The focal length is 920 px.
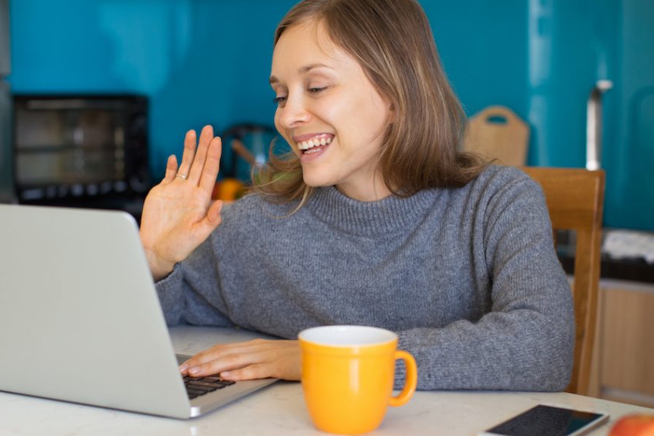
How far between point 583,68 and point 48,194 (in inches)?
77.6

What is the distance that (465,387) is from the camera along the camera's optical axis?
3.38 feet

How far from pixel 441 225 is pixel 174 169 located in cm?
40

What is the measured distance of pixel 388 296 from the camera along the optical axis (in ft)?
4.42

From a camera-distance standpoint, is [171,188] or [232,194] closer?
[171,188]

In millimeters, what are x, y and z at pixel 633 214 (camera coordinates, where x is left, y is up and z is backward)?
(-958, 11, -2870)

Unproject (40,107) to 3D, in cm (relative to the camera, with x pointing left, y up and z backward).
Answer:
(107, 41, -347)

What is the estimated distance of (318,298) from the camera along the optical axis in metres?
1.37

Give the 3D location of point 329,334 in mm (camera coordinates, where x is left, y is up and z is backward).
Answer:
(-3, -113, -900)

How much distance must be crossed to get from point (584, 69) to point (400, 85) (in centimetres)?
177

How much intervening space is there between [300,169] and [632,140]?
1.66m

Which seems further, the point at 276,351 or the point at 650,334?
the point at 650,334

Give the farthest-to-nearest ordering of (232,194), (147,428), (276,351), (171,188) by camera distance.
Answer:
(232,194), (171,188), (276,351), (147,428)

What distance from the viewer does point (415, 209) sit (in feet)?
4.53

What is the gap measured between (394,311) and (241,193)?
7.27ft

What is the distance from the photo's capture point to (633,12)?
110 inches

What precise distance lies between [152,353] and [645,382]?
6.02ft

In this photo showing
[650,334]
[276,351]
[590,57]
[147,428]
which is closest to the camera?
[147,428]

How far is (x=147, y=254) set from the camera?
132cm

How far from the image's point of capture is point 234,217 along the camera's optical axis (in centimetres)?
149

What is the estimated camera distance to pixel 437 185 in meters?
1.40

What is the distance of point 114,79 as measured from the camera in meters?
3.88

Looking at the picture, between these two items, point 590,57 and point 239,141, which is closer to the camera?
point 590,57
